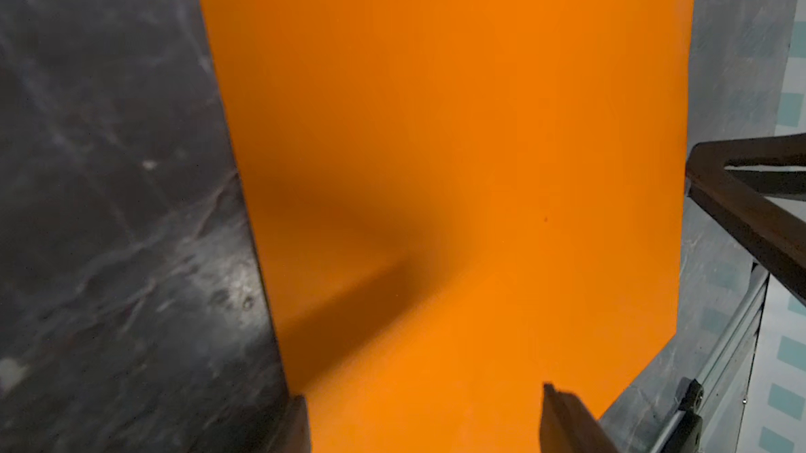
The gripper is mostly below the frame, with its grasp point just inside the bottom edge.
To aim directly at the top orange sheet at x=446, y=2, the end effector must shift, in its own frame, up.
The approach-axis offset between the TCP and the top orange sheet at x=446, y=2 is 0.046 m.
